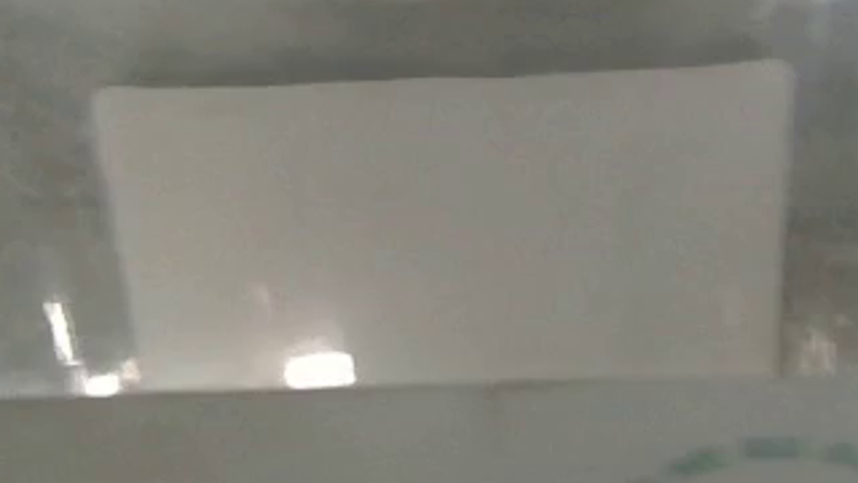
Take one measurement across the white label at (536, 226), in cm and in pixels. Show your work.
Physical span: about 6.1 cm
Edges: (119, 244), (781, 216)
Apparent span = sqrt((781 - 119)^2 + (244 - 216)^2) = 663 px
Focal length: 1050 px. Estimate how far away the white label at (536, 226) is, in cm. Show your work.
Distance from the camera = focal length * physical span / apparent span = 1050 * 6.1 / 663 = 9.7 cm
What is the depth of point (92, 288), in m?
0.100
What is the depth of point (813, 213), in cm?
9.3
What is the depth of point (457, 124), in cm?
9.2
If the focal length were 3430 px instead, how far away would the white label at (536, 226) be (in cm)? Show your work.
Distance from the camera = focal length * physical span / apparent span = 3430 * 6.1 / 663 = 31.6 cm
